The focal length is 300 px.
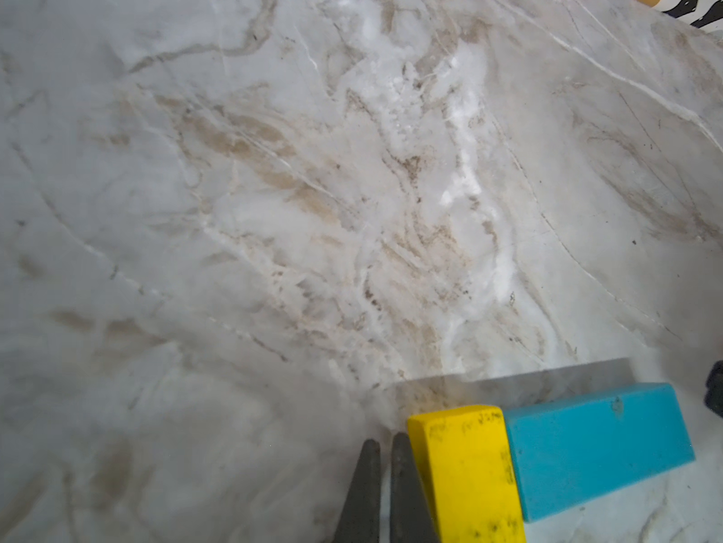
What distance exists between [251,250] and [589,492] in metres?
0.14

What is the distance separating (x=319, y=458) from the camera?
0.306 feet

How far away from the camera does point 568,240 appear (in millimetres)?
152

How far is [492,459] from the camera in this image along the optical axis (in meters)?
0.09

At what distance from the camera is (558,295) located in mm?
139

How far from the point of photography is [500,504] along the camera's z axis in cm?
8.9

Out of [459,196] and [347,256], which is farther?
[459,196]

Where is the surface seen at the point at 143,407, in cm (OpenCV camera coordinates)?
(-6.0, 3.5, 8.6)

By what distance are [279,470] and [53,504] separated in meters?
0.05

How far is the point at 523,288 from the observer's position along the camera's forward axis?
0.14 m

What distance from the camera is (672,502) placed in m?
0.12

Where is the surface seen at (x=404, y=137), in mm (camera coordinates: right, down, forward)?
(20, -57, 141)

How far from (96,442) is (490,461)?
0.366 feet

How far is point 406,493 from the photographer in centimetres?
7.0

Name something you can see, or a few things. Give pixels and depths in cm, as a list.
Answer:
- blue plank (593, 446): 10.4 cm
- yellow plank (463, 469): 9.0 cm

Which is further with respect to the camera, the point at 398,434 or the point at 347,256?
the point at 347,256

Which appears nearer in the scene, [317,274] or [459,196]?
[317,274]

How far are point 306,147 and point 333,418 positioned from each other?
0.10 meters
